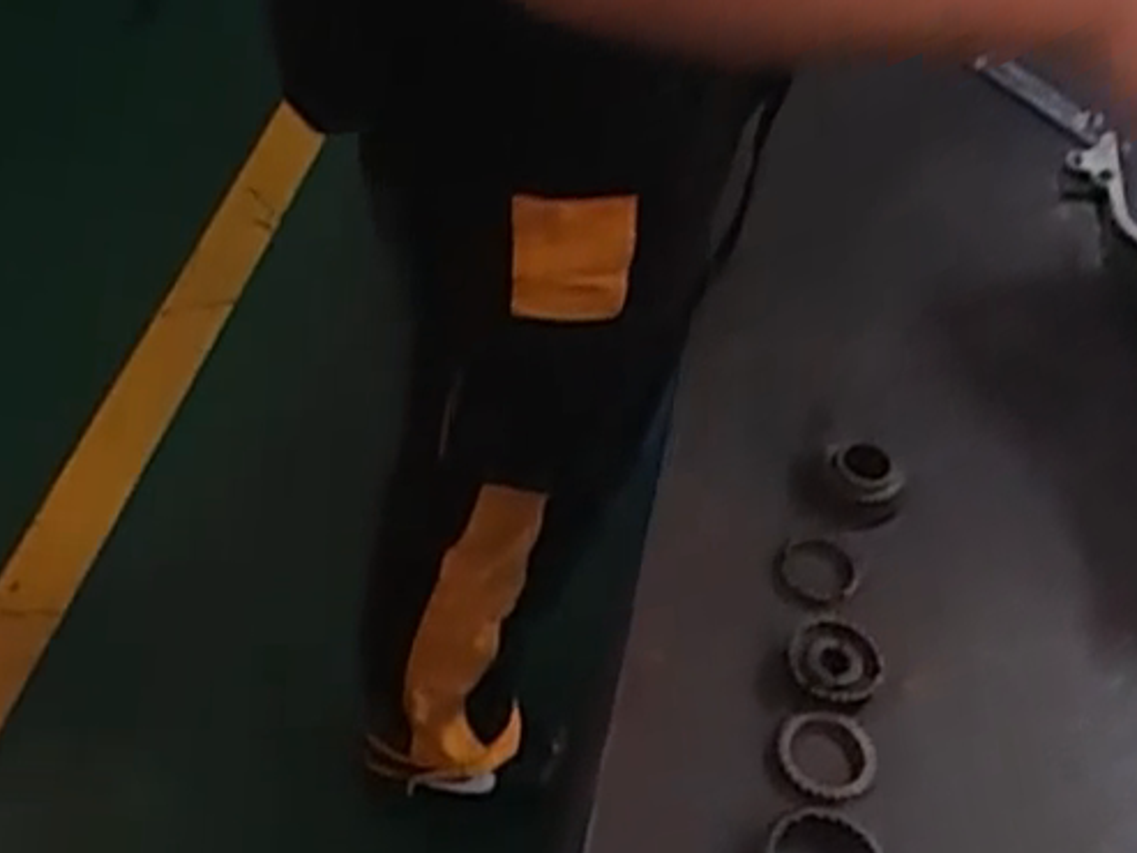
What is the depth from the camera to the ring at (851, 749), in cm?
86.9
